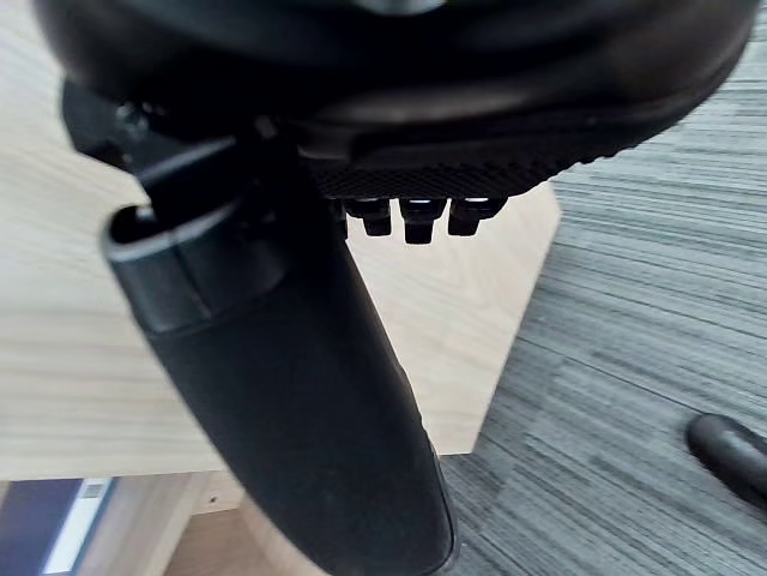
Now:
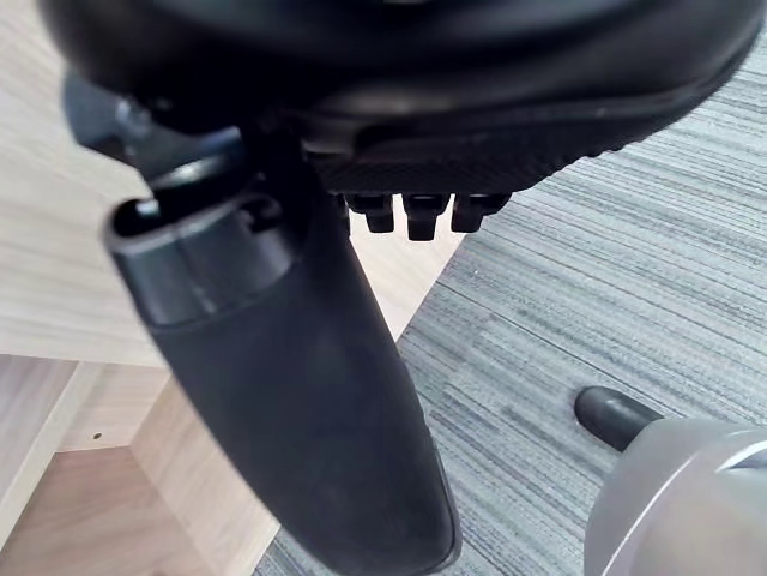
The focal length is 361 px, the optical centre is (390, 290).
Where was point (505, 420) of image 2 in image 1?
[595, 471]
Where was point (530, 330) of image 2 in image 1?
[608, 372]
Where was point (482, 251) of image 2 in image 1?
[544, 297]
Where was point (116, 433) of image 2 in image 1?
[228, 497]
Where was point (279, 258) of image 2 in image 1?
moved
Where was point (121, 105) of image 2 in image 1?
on the gripper
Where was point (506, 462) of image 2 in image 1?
[602, 517]
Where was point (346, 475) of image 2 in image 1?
on the gripper
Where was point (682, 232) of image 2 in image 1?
[762, 253]
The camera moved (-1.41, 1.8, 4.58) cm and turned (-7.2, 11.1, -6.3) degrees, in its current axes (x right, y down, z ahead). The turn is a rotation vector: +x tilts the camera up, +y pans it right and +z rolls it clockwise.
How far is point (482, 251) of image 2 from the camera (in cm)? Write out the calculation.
In image 1: (544, 297)
Lens distortion: small
Corrected for the turn = (544, 297) rotated by (7.2, -11.1, 6.3) degrees = (468, 265)
Disparity in x = 468 - 482 = -14 px
Pixels from centre = 468 - 390 = 78 px
Depth = (focal length × move right - pixels from centre × move ahead) / disparity = (361 × (-1.41) - 78 × 4.58) / (-14) = (-509.01 - 357.24) / (-14) = -866.25 / (-14) = 61.9 cm
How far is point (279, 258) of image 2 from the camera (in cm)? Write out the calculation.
In image 1: it moved, so can't triangulate
Depth ≈ 5.4 cm
